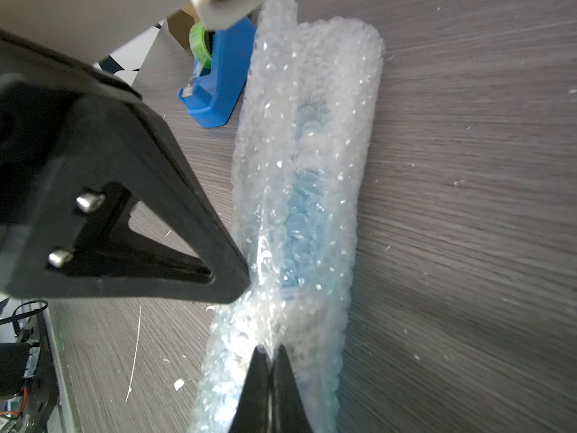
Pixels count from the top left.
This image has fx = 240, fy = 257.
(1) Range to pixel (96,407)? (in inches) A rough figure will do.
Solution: 9 in
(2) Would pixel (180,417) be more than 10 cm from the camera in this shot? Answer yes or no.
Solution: Yes
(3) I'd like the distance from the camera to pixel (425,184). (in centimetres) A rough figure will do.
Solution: 14 cm
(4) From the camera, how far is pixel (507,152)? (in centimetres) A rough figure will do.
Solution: 12 cm
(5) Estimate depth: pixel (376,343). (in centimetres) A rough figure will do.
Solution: 13 cm
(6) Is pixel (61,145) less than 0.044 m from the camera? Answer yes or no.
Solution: No
